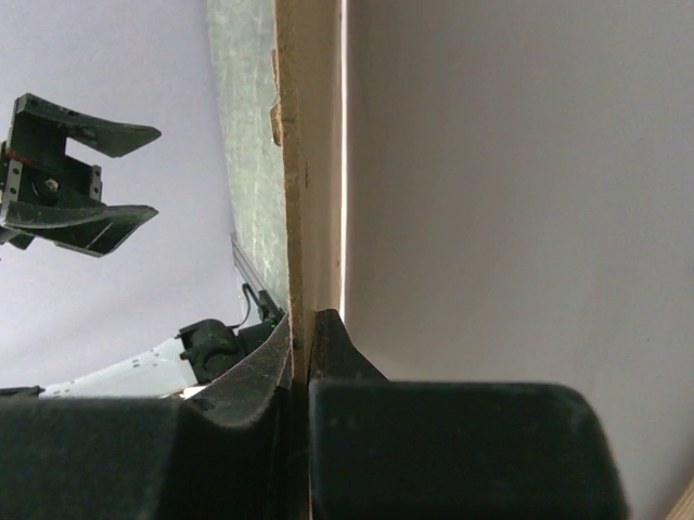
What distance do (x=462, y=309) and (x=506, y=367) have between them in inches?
1.76

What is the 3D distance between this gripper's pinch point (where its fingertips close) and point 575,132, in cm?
13.7

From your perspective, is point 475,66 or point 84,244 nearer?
point 475,66

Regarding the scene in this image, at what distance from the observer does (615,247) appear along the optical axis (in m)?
0.195

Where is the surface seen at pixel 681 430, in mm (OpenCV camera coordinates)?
(132, 67, 188)

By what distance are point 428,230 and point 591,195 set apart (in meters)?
0.125

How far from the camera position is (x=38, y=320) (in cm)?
84.7

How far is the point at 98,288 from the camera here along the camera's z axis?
870 millimetres

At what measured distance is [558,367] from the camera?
9.39 inches

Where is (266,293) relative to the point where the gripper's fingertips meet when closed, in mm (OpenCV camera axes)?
(-126, 37, 636)

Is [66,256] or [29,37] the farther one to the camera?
[66,256]

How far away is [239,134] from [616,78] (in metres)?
0.616

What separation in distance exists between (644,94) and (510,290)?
118 millimetres

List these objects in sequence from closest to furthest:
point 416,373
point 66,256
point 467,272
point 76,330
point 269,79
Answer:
point 467,272, point 416,373, point 269,79, point 66,256, point 76,330

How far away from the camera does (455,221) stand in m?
0.286

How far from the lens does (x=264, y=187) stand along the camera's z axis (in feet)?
2.156

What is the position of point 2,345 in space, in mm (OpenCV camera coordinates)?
(-633, 156, 839)

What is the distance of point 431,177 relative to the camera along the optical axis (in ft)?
0.978

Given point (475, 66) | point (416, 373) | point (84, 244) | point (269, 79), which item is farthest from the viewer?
point (269, 79)

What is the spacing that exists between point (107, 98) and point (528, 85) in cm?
72.4

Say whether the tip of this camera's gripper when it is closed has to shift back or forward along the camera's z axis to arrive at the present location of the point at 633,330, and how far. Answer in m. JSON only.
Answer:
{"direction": "forward", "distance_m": 0.047}

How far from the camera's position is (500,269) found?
0.261 metres

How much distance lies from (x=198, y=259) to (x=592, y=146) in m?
0.843

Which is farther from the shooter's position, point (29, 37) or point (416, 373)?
point (29, 37)

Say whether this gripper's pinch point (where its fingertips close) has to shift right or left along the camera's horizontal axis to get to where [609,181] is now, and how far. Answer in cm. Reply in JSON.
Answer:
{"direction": "right", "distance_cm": 11.5}

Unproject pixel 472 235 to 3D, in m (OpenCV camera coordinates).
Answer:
(0.073, -0.014, 0.276)

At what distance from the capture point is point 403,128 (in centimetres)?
31.2
